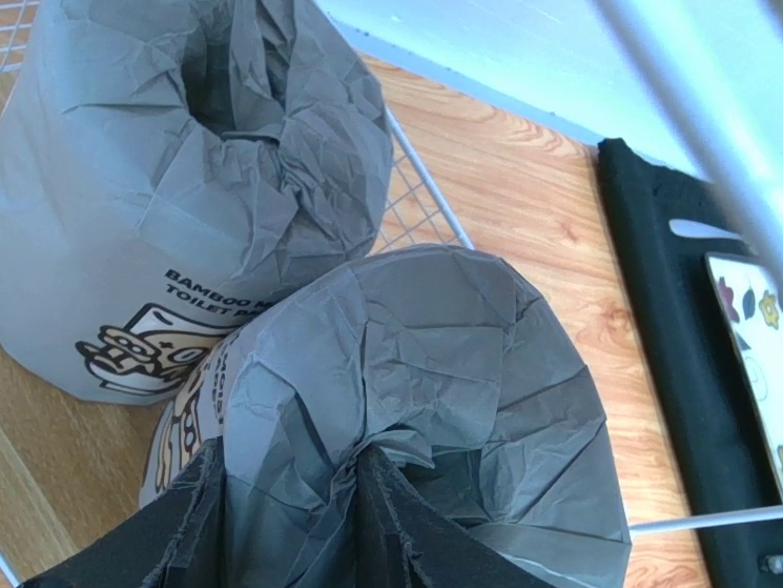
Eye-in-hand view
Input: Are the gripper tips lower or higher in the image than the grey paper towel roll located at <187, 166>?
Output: Lower.
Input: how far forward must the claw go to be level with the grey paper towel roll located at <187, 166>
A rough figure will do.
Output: 6 centimeters.
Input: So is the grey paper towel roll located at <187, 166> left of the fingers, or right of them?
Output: Left.
